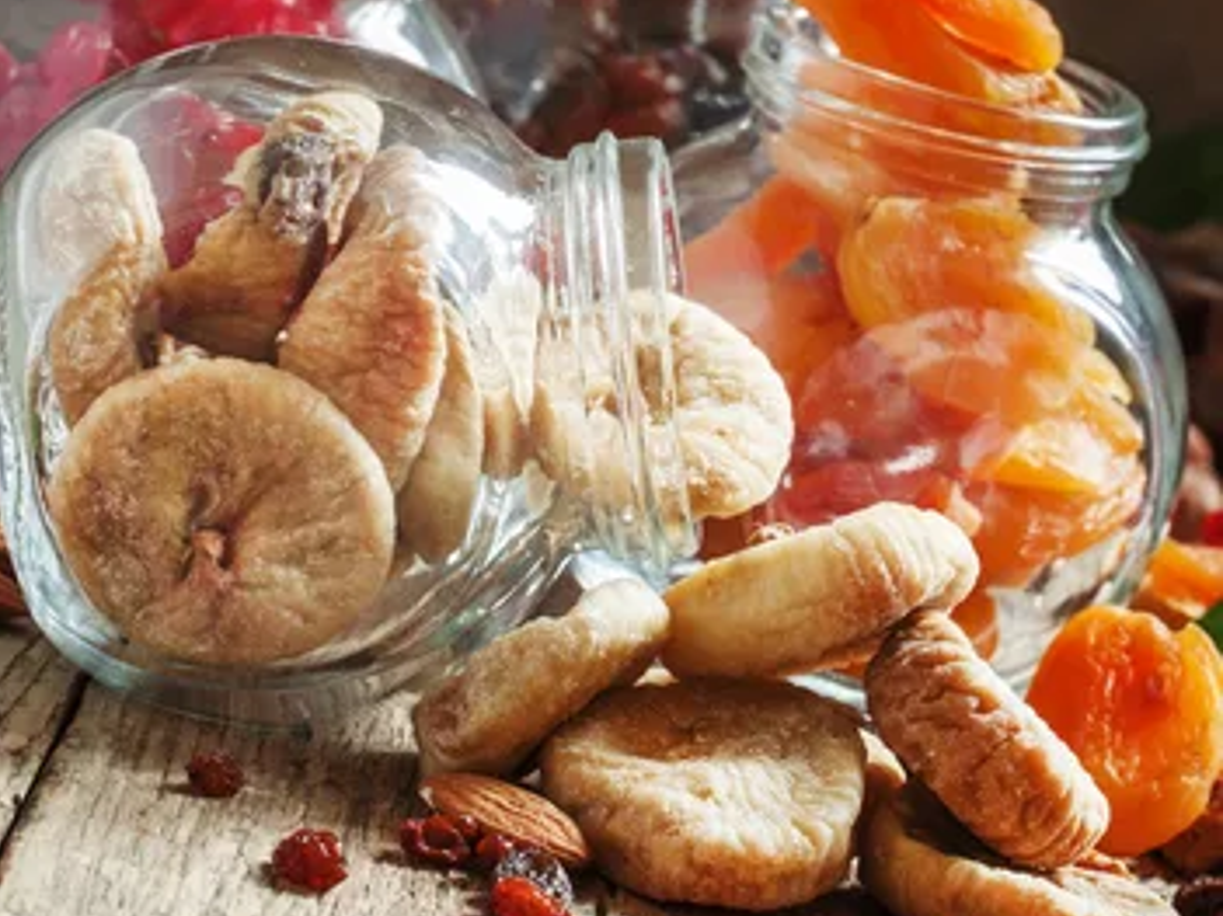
<question>How far off is the tipped over glass jar seen at (322, 374) from whoever took this picture?
(A) 15 cm
(B) 51 cm
(C) 27 cm</question>
<answer>(B) 51 cm</answer>
<question>Tell me the actual length of the dried fig seen at (273, 228).
(A) 15 cm
(B) 4 cm
(C) 30 cm
(D) 7 cm</question>
<answer>(B) 4 cm</answer>
<question>Actual length of the orange dried apricot seen at (949, 262), please.
(A) 5 cm
(B) 4 cm
(C) 2 cm</question>
<answer>(B) 4 cm</answer>
